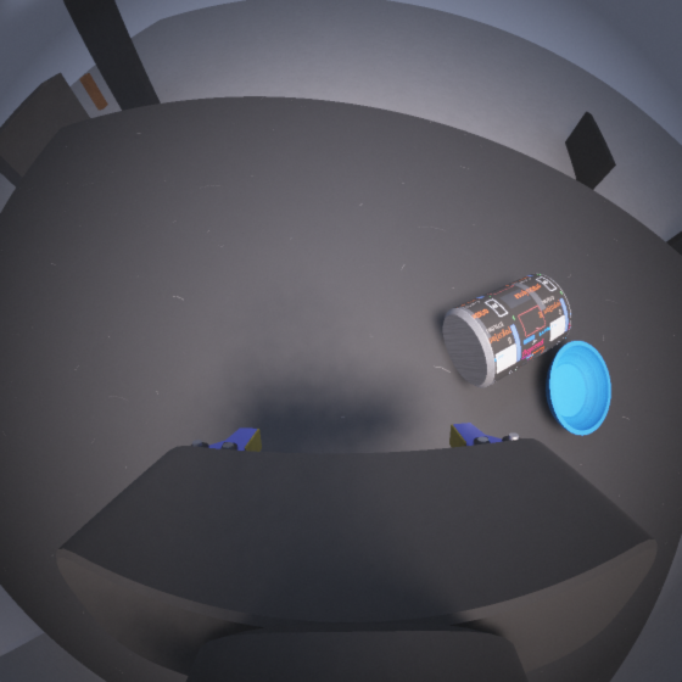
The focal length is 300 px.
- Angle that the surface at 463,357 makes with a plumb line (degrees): 0
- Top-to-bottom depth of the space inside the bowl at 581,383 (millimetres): 26
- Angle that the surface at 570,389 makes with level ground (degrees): 0
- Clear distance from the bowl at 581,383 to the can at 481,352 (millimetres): 9
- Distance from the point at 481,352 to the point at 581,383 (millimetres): 178
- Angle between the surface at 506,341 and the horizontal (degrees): 15
